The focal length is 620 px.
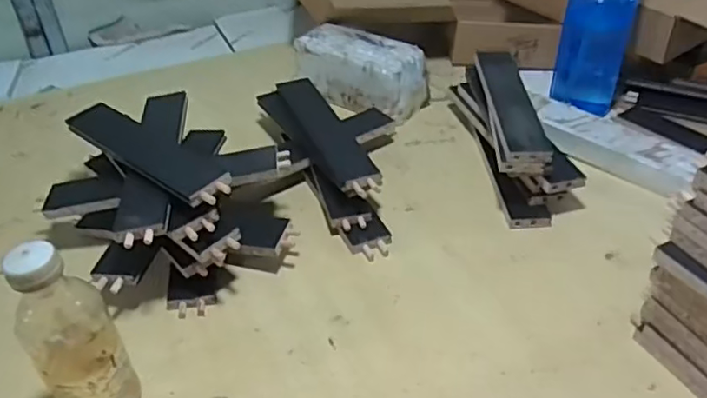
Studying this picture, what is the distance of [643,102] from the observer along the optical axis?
1049mm

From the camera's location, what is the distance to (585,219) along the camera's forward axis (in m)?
0.825

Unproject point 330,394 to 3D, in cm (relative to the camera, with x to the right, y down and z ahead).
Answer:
(-2.3, 19.5, 61.6)

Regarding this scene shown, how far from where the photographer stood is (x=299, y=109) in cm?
92.2

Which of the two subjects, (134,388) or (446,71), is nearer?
(134,388)

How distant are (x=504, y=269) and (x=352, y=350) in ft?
0.716

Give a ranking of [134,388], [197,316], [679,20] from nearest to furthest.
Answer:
[134,388]
[197,316]
[679,20]

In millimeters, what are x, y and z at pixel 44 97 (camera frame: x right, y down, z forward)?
(-557, -183, 1113)

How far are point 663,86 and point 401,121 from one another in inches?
18.57

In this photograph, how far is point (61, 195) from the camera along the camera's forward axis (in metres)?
0.774

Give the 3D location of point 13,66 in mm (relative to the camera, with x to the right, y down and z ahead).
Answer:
(-671, -261, 1216)

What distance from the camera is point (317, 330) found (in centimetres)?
67.7

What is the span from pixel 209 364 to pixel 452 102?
0.607 meters

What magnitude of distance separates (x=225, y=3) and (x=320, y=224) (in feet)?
2.511

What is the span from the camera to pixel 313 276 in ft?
2.442

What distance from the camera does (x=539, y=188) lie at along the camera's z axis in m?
0.816

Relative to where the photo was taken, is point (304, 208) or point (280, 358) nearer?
point (280, 358)

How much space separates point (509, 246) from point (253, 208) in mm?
348

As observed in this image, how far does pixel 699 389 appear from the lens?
1.974 feet

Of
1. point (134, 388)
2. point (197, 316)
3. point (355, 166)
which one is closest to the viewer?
point (134, 388)

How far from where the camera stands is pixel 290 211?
84.8cm

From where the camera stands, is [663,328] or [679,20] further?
[679,20]

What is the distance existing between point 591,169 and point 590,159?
0.014 meters
